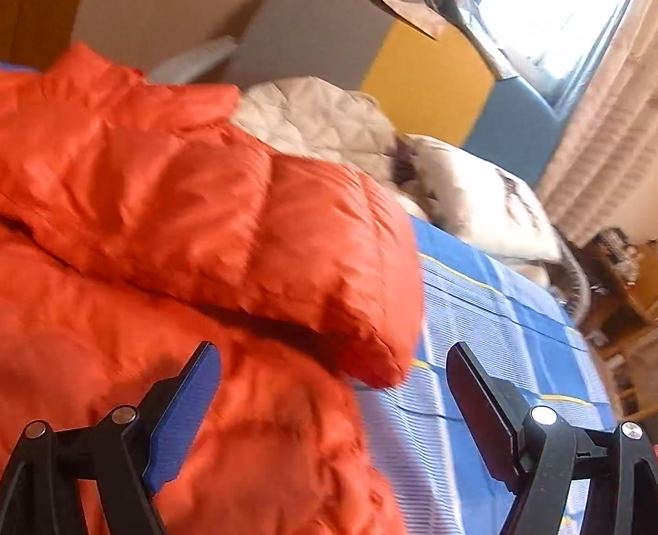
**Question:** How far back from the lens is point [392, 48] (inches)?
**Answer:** 32 inches or so.

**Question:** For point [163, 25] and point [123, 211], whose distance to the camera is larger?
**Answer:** Point [163, 25], it's more distant.

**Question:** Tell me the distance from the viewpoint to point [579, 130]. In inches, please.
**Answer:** About 38 inches.

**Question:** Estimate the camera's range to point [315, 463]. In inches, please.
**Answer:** I'd estimate 5 inches.

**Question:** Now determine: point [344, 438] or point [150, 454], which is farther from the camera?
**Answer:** Point [344, 438], by depth.

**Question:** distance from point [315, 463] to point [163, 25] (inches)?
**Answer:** It comes to 58 inches.

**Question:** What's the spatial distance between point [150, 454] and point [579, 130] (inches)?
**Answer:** ~57 inches

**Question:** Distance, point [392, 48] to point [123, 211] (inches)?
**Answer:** approx 36 inches

